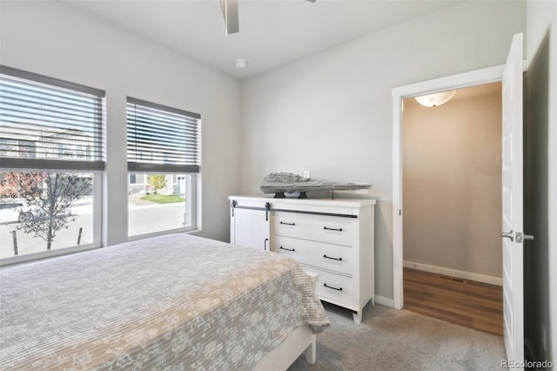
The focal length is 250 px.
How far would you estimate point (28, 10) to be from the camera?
1846 mm

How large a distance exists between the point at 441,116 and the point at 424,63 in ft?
4.28

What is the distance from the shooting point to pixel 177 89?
2.80 m

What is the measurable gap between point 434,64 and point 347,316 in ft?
7.55

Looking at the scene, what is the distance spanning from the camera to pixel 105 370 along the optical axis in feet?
2.30

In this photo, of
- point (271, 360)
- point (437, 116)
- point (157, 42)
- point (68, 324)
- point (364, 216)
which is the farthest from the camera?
point (437, 116)

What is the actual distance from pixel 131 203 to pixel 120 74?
1216 millimetres

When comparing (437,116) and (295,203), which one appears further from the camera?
(437,116)

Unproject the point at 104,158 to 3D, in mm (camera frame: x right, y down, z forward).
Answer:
(-1553, -237, 2275)

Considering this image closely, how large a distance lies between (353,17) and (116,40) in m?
2.14

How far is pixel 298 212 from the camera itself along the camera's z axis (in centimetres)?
240

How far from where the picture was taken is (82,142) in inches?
84.8

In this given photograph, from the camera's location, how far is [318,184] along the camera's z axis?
243cm

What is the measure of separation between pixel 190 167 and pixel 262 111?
1181 mm

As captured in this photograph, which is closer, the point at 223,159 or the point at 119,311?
the point at 119,311

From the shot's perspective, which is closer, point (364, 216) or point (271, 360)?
point (271, 360)

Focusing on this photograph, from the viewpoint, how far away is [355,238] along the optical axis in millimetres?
2084

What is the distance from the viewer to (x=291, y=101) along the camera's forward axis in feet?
10.1

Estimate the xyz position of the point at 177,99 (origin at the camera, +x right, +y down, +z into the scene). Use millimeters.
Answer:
(-1112, -941, 2791)

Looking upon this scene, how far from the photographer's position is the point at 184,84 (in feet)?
9.37

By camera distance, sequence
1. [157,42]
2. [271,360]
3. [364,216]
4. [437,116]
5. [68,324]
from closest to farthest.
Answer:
[68,324], [271,360], [364,216], [157,42], [437,116]

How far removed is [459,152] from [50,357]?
3860mm

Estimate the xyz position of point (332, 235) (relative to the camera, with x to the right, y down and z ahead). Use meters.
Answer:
(0.46, 0.43, 2.20)
